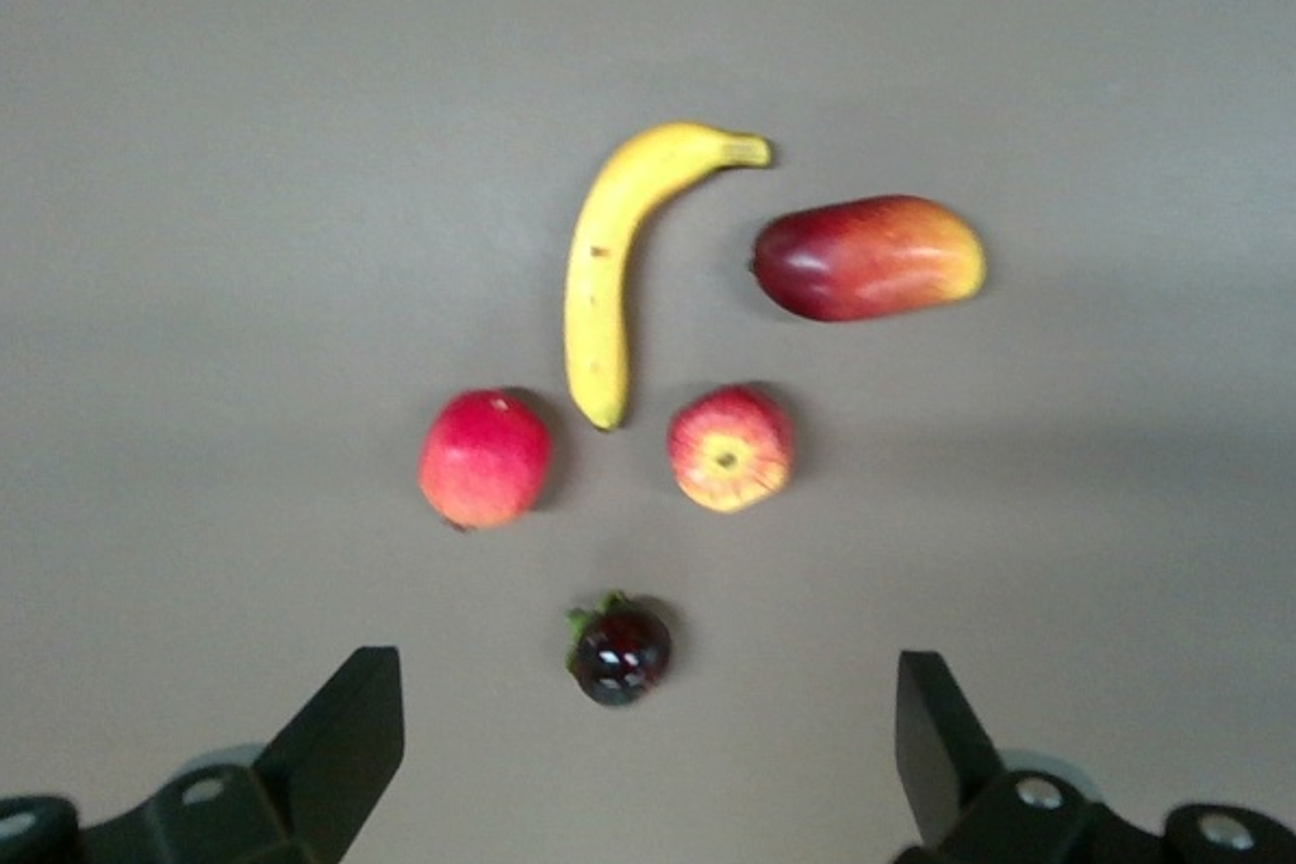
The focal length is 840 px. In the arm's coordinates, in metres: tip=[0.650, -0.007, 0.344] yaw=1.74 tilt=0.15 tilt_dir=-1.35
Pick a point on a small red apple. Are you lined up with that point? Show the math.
Small red apple: at (730, 443)
Going straight down, the gripper lands at: (766, 439)
Error right in the picture ≈ -0.020 m
Error up in the picture ≈ -0.003 m
Picture right, in the arm's axes = (cos(yaw), sin(yaw)) = (cos(1.74), sin(1.74)) = (-0.168, 0.986)
Picture up, in the arm's axes = (-sin(yaw), cos(yaw)) = (-0.986, -0.168)
Move = error right * picture right + error up * picture up = -0.020 * (-0.168, 0.986) + (-0.003) * (-0.986, -0.168) = (0.006, -0.019) m
New position = tip + move = (0.650, -0.007) + (0.006, -0.019) = (0.656, -0.026) m
Distance to move = sqrt(0.006^2 + (-0.019)^2) = 0.01992 m
Lined up (within 0.02 m)? 0.01992 < 0.02, so yes
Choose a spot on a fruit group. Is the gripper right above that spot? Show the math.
Fruit group: at (875, 257)
Going straight down, the gripper lands at: (766, 439)
Error right in the picture ≈ 0.058 m
Error up in the picture ≈ 0.095 m
Picture right, in the arm's axes = (cos(yaw), sin(yaw)) = (cos(1.74), sin(1.74)) = (-0.168, 0.986)
Picture up, in the arm's axes = (-sin(yaw), cos(yaw)) = (-0.986, -0.168)
Move = error right * picture right + error up * picture up = 0.058 * (-0.168, 0.986) + 0.095 * (-0.986, -0.168) = (-0.103, 0.041) m
New position = tip + move = (0.650, -0.007) + (-0.103, 0.041) = (0.547, 0.034) m
Distance to move = sqrt((-0.103)^2 + 0.041^2) = 0.111 m
Lined up (within 0.02 m)? 0.111 >= 0.02, so no
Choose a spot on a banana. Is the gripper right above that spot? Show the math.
Banana: at (663, 159)
Going straight down, the gripper lands at: (766, 439)
Error right in the picture ≈ -0.057 m
Error up in the picture ≈ 0.153 m
Picture right, in the arm's axes = (cos(yaw), sin(yaw)) = (cos(1.74), sin(1.74)) = (-0.168, 0.986)
Picture up, in the arm's axes = (-sin(yaw), cos(yaw)) = (-0.986, -0.168)
Move = error right * picture right + error up * picture up = -0.057 * (-0.168, 0.986) + 0.153 * (-0.986, -0.168) = (-0.141, -0.082) m
New position = tip + move = (0.650, -0.007) + (-0.141, -0.082) = (0.509, -0.089) m
Distance to move = sqrt((-0.141)^2 + (-0.082)^2) = 0.163 m
Lined up (within 0.02 m)? 0.163 >= 0.02, so no
